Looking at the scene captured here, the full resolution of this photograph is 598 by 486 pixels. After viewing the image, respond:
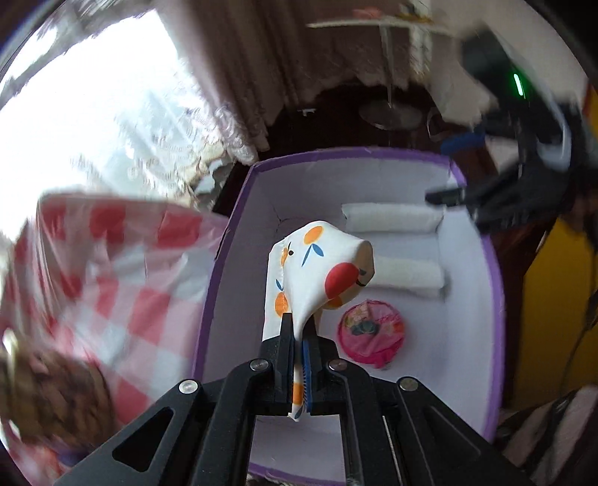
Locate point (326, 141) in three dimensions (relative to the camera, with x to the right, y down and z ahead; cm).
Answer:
(18.6, -66.9, 120.7)

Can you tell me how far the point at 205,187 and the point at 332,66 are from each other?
117.6 centimetres

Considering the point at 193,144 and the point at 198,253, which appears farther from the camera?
the point at 193,144

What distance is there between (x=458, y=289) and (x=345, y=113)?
1.512 metres

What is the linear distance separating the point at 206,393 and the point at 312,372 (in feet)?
0.123

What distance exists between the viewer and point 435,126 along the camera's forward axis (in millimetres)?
1060

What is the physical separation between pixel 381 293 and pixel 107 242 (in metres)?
0.362

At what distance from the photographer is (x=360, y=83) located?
1.284 m

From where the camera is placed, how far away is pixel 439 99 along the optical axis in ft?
3.368

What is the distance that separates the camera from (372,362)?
0.735ft

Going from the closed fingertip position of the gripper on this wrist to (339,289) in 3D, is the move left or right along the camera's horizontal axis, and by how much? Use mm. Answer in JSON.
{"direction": "right", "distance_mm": 20}

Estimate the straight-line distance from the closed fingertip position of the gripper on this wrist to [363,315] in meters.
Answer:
0.140

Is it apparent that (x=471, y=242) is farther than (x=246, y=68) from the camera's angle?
No

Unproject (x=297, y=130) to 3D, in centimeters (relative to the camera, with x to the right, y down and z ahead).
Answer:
(1.7, -81.8, 132.2)

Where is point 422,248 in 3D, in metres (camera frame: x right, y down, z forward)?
(0.170, -0.012, 0.275)

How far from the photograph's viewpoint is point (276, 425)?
8.23 inches

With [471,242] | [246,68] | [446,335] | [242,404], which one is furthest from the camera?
[246,68]

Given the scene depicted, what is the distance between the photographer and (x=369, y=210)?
0.285 metres

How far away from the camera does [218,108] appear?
817 millimetres

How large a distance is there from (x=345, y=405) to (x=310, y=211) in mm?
286

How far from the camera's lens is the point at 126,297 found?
22.1 centimetres

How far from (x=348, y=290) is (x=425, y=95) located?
1.880 metres

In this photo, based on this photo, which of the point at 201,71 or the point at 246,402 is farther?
the point at 201,71

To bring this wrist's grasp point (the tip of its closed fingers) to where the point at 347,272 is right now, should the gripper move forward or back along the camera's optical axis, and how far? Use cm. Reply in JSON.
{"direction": "back", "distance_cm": 3.4}

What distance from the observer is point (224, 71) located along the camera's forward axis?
676 millimetres

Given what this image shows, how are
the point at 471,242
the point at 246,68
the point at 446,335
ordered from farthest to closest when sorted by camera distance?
1. the point at 246,68
2. the point at 446,335
3. the point at 471,242

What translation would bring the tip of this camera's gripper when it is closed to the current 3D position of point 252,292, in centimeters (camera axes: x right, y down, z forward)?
(-5.0, 0.6, 13.6)
